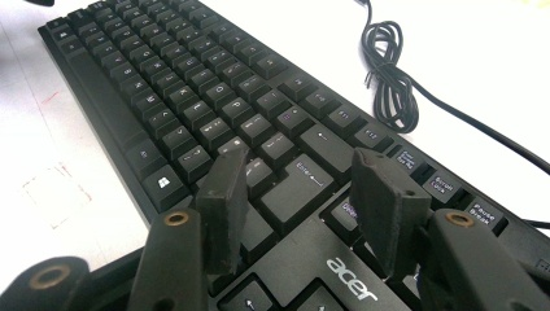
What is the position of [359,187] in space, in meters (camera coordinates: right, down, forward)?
(0.027, 0.010, 0.091)

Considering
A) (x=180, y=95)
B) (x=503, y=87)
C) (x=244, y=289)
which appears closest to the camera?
(x=244, y=289)

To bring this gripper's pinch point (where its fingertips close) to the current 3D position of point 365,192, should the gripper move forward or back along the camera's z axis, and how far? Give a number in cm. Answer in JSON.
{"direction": "back", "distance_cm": 2.5}

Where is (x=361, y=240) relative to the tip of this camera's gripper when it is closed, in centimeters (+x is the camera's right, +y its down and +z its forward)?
(2.9, 3.0, 0.9)

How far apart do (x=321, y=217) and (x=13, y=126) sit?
223 mm

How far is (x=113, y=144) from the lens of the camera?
16.5 cm

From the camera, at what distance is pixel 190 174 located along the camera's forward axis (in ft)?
0.472

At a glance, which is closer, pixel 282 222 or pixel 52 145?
pixel 282 222

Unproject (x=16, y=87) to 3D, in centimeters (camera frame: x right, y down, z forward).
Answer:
(-20.6, -5.4, 22.4)

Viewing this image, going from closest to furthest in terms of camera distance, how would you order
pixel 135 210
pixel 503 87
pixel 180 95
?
pixel 135 210, pixel 180 95, pixel 503 87

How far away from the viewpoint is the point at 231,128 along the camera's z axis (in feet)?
0.538

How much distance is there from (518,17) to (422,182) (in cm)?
23.3

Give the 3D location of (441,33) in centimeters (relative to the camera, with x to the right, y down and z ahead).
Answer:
(14.4, -10.5, 24.1)

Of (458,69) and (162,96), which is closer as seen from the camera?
(162,96)

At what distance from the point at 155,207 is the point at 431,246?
121mm

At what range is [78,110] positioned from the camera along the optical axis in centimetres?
20.5

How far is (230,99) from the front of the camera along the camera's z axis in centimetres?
17.4

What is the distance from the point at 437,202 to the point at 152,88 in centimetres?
18.4

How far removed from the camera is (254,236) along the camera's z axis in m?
0.124

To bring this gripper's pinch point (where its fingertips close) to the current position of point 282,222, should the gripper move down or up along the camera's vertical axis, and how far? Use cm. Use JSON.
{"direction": "down", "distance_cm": 2.4}

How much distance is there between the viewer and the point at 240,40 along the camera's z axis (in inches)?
8.17

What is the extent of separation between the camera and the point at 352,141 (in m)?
0.151

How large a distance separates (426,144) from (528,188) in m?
0.055

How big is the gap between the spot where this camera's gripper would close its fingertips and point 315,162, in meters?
0.037

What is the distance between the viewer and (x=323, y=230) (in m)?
0.126

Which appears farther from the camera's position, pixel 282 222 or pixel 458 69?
pixel 458 69

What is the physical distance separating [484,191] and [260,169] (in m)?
0.123
